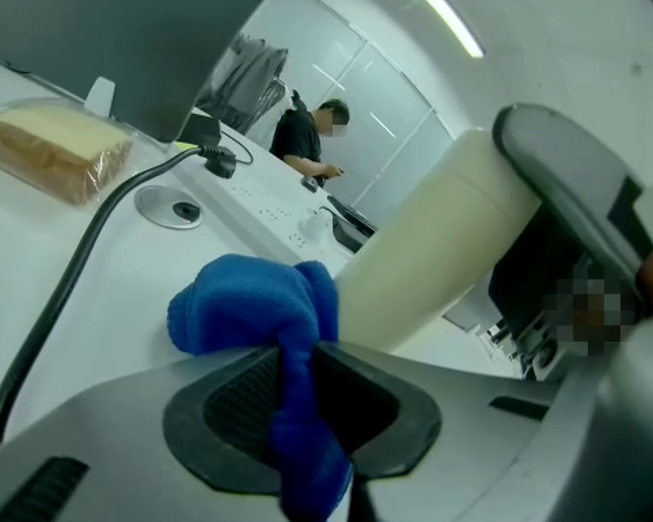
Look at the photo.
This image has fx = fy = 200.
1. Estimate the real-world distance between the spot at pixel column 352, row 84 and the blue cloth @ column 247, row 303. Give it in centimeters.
Roughly 278.3 centimeters in a straight line.
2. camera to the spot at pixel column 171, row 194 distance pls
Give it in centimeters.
16.1 centimeters.
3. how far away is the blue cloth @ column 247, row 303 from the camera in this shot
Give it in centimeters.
I'd estimate 8.6 centimeters.
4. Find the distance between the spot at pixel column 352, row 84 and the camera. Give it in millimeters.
About 1926 millimeters from the camera.
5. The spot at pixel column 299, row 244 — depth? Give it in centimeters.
21.1 centimeters, roughly.
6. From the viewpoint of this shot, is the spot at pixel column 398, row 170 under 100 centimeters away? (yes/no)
no
